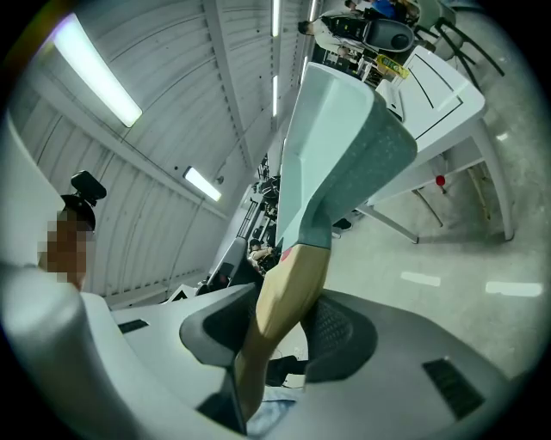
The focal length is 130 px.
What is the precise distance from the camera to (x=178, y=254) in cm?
262.2

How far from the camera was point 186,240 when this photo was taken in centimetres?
281.4

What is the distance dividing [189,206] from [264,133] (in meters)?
4.06

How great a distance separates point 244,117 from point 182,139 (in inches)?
81.41

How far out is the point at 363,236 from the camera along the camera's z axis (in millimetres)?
1723

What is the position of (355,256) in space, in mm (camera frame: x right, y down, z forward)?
(1122, 502, 1687)

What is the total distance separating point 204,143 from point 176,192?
1110mm

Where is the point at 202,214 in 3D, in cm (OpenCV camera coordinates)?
(-197.3, -19.3, 314.6)

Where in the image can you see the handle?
(281, 314)

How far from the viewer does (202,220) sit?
3.25 metres

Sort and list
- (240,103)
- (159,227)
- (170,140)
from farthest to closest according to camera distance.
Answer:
(240,103) → (159,227) → (170,140)

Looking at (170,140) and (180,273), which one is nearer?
(170,140)

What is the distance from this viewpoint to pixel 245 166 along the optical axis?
4482 millimetres

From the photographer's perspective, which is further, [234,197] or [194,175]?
[234,197]

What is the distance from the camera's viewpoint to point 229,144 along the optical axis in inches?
116.99

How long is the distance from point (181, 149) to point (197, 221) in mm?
1814

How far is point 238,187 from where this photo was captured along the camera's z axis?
179.49 inches

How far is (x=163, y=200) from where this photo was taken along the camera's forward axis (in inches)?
71.73
